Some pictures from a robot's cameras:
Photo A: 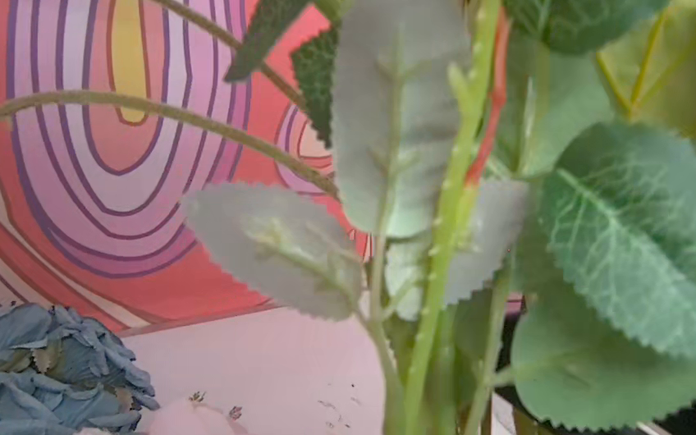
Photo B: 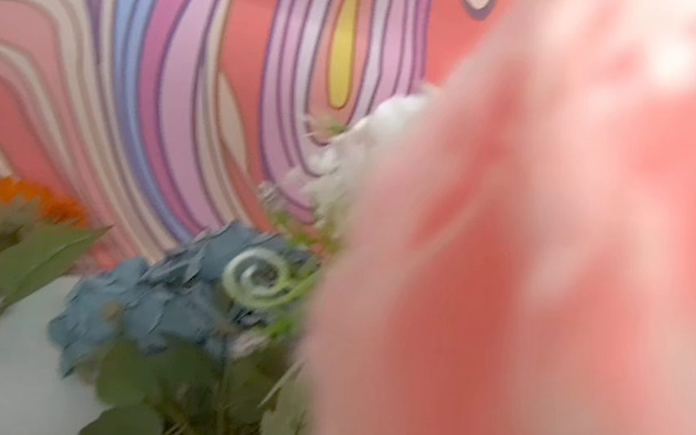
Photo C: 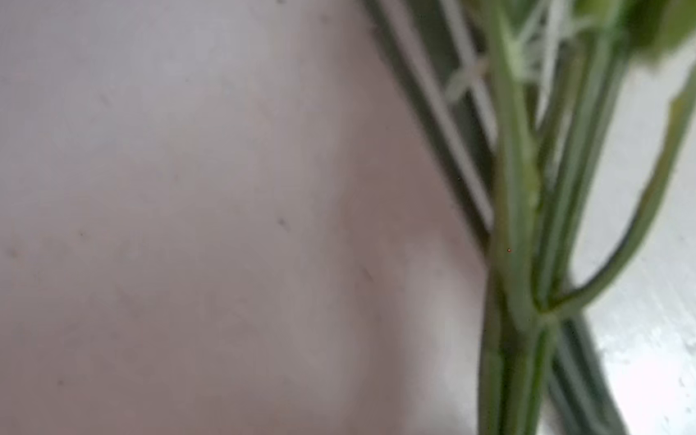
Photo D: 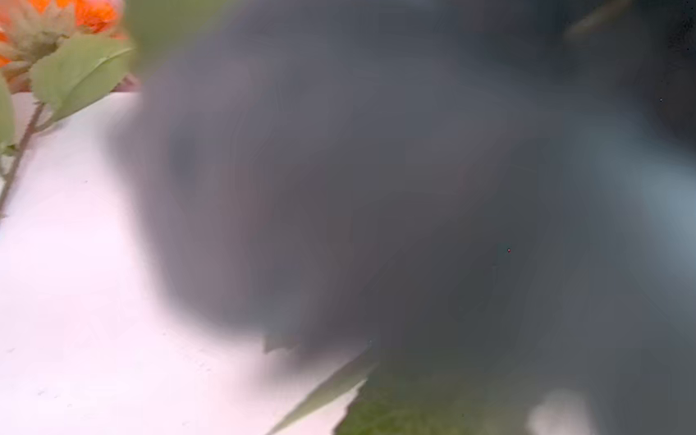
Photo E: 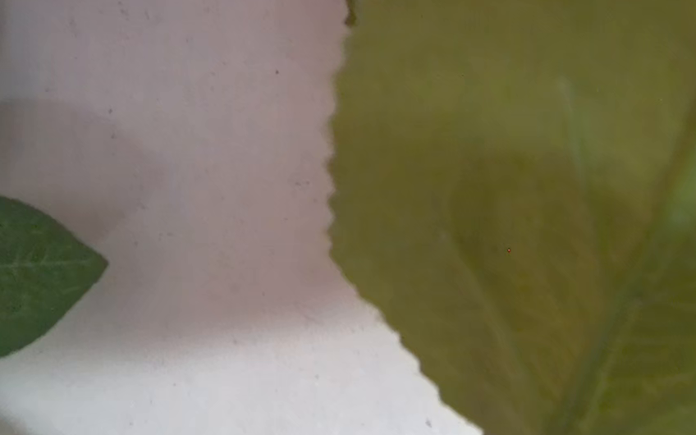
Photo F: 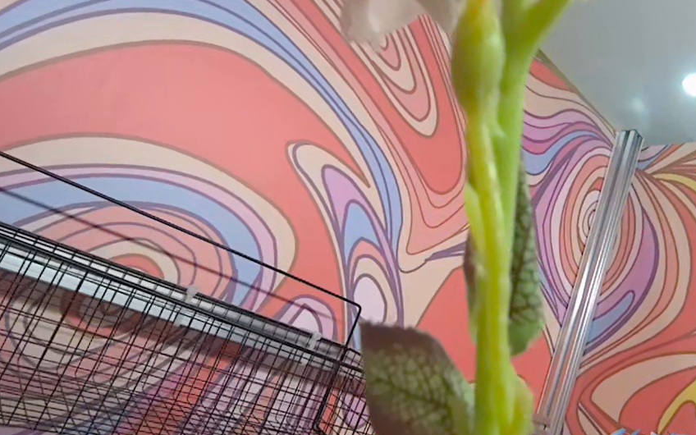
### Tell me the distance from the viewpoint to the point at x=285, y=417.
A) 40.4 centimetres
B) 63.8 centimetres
B) 63.8 centimetres

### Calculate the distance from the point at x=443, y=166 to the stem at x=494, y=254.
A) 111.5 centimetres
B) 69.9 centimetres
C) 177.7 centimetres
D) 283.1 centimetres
B) 69.9 centimetres

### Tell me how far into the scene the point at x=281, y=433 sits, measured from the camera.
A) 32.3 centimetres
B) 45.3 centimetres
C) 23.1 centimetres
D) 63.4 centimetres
D) 63.4 centimetres

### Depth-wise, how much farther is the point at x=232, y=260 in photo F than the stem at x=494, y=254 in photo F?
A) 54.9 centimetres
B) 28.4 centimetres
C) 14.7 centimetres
A) 54.9 centimetres

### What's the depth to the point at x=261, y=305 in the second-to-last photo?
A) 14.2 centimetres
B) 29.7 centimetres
A) 14.2 centimetres

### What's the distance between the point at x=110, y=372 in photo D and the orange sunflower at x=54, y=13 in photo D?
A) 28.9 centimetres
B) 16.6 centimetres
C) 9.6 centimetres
A) 28.9 centimetres

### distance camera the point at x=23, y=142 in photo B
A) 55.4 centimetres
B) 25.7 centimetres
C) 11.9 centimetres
A) 55.4 centimetres

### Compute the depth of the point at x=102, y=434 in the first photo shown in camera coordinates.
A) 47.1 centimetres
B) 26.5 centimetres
B) 26.5 centimetres

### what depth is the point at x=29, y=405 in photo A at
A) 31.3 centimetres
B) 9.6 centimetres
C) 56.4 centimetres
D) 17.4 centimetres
A) 31.3 centimetres

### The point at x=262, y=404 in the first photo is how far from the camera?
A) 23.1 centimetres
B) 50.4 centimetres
B) 50.4 centimetres

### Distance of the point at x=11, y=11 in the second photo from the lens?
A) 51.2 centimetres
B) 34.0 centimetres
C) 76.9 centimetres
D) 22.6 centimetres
A) 51.2 centimetres

